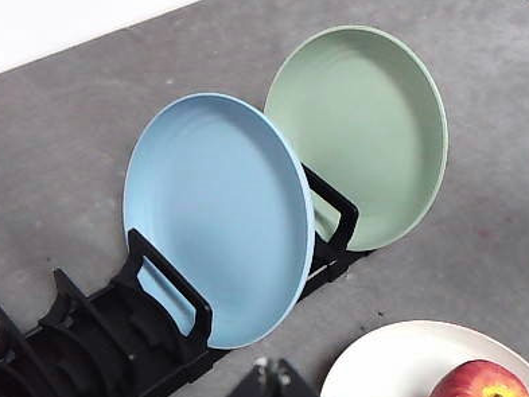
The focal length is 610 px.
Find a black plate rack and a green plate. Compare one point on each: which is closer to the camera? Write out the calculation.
Black plate rack: pixel (54, 389), depth ≈ 41.7 cm
Green plate: pixel (353, 100), depth ≈ 56.6 cm
Compare the depths: 41.7 < 56.6
Closer: black plate rack
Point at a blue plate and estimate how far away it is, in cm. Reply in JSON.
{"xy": [216, 185], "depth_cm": 50.3}
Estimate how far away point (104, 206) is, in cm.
62.8
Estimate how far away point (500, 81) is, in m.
0.815
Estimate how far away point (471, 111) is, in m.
0.770
